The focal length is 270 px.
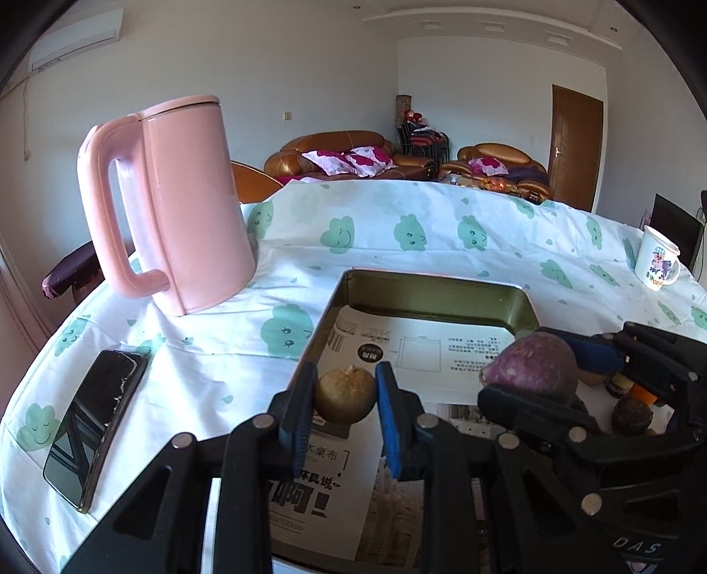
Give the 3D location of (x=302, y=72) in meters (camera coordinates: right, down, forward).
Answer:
(-0.479, -2.549, 2.165)

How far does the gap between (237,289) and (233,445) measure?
0.236 m

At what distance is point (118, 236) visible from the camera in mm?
153

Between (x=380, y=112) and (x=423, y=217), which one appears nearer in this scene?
(x=423, y=217)

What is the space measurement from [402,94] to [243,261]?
4.976m

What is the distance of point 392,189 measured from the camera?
0.375 m

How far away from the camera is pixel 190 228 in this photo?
21.9 cm

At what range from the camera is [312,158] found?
7.391 ft

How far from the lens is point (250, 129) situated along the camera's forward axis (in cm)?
206.5

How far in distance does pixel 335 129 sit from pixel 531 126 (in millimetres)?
2962

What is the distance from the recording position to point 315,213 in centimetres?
35.7

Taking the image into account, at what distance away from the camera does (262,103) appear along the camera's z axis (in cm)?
202.5

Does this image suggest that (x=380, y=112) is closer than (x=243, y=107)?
No

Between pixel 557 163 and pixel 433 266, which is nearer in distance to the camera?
pixel 433 266

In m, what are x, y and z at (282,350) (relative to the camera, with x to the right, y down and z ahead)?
(-0.049, 0.038, 0.203)

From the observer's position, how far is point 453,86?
3.019 meters

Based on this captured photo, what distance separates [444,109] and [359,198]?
14.767 feet
